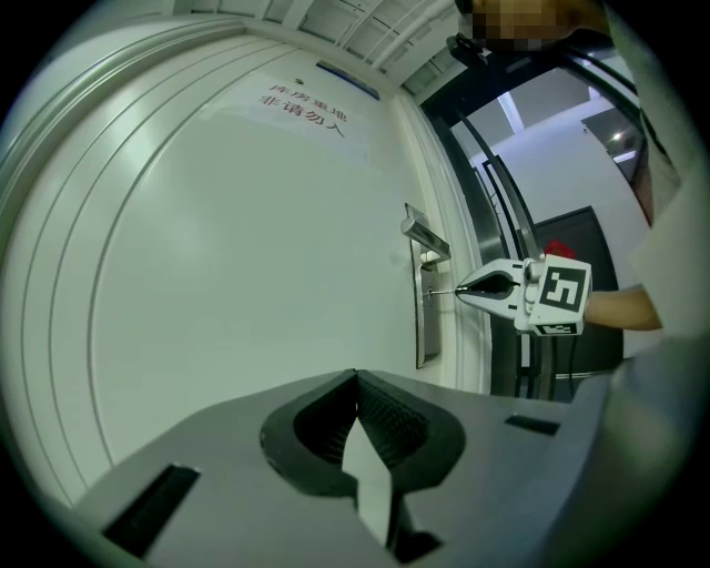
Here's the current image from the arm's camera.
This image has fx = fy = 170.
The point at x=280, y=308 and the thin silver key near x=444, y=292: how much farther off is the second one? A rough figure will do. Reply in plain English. Measured from the camera, the thin silver key near x=444, y=292 sits behind the point at x=280, y=308 by 6 inches.
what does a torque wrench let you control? how tightly a bolt is turned
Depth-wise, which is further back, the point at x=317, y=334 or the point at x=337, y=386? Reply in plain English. Between the point at x=317, y=334 and the point at x=337, y=386, the object deeper in the scene is the point at x=317, y=334.
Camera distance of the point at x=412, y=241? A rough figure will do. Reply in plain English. From where the picture was taken, the point at x=412, y=241 is about 13 inches away.
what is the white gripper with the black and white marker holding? it's holding a thin metal key up to the lock.
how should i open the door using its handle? unlock it first if needed, then press the lever down gently and push or pull the door without forcing it.
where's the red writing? it's on the upper part of the white door.
